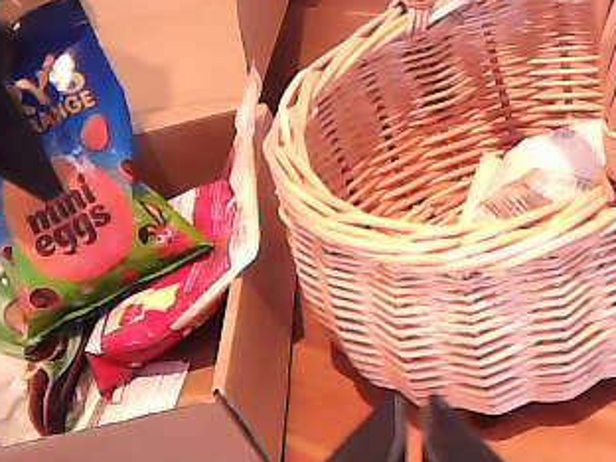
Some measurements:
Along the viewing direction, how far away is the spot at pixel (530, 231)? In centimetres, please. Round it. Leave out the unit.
29
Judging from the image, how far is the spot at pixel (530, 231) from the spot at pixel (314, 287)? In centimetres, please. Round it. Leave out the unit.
11
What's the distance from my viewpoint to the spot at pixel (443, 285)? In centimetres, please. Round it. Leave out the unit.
31
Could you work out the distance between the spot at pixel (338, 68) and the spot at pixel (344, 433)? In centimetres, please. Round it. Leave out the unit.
17
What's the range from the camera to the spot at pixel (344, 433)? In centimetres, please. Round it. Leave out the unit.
41
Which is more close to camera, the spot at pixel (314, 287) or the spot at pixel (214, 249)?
spot at pixel (314, 287)
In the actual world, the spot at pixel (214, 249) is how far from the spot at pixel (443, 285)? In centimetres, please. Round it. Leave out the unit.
16
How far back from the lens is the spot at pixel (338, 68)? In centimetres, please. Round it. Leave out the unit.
40
